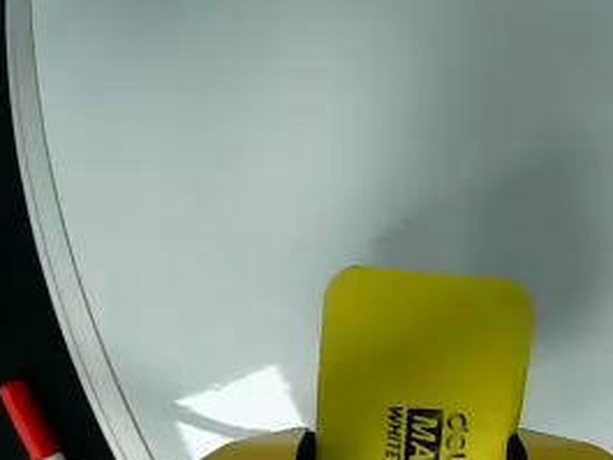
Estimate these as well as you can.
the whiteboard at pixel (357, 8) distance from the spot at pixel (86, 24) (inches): 5.0
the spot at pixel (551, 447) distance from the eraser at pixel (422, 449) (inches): 1.1
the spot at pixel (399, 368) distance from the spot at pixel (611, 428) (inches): 4.9
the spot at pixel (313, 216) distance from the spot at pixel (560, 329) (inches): 4.0
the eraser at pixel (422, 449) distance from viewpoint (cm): 9.7
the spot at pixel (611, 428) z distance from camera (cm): 15.5
